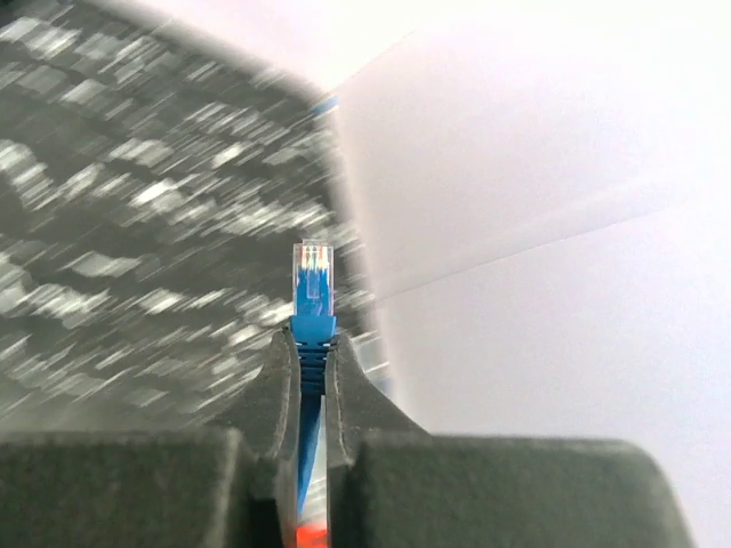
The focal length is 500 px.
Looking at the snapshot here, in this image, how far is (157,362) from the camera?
46.9cm

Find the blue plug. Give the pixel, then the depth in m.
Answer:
[313,285], 0.139 m

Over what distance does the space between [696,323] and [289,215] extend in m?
0.496

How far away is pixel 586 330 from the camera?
1.996ft

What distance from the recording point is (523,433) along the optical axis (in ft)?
2.122

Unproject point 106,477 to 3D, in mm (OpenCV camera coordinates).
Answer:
(-17, 13, 30)

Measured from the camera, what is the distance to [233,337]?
55.2 centimetres

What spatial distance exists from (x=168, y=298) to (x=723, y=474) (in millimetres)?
591

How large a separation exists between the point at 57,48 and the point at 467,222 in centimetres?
53.8

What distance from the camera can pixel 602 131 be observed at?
61.1 cm

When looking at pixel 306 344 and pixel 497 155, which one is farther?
pixel 497 155

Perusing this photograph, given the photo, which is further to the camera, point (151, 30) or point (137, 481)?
point (151, 30)

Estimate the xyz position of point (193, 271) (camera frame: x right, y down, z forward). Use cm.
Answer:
(-19.2, -0.3, 53.7)

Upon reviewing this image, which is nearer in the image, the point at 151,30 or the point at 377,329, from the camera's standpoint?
the point at 151,30

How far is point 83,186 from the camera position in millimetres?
466

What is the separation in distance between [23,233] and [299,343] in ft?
1.313

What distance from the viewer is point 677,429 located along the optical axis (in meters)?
0.549

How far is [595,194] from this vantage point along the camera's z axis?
0.611 meters
